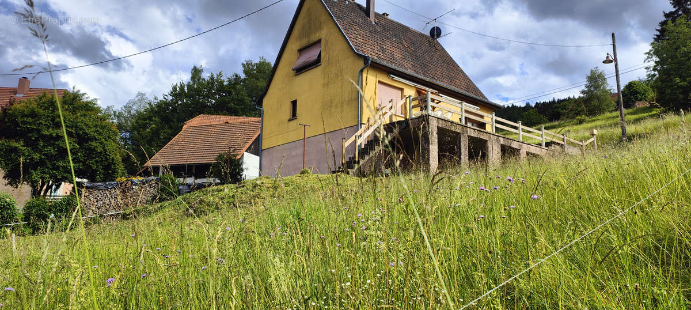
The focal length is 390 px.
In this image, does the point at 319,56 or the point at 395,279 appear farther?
the point at 319,56

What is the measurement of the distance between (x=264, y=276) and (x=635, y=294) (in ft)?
6.23

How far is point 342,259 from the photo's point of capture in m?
2.18

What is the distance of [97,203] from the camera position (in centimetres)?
1483

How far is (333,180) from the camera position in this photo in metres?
2.63

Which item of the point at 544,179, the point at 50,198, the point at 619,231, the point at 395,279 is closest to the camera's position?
the point at 395,279

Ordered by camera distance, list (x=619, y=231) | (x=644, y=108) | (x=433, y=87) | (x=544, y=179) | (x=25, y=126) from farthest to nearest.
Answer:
(x=644, y=108), (x=25, y=126), (x=433, y=87), (x=544, y=179), (x=619, y=231)

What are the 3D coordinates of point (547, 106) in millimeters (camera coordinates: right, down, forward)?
(27280, -6499, 52688)

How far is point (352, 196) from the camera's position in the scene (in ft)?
8.11

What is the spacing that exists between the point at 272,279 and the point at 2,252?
4353 mm

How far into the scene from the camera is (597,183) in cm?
301

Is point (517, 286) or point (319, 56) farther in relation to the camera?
point (319, 56)

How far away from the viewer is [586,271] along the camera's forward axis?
1.95 meters

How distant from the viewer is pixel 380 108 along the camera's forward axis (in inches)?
71.1

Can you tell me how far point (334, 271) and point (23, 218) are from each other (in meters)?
14.4

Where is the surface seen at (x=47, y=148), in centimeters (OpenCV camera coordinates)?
(-1722, -35, 2253)

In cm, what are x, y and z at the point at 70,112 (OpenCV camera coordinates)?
(-1841, -287, 2609)

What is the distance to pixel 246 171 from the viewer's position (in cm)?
2795

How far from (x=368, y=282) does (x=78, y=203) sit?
118 cm

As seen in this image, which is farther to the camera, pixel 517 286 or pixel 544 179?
pixel 544 179

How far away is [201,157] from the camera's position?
28672 mm

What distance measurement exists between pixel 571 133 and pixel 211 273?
2679 cm

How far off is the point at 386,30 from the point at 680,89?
85.9ft
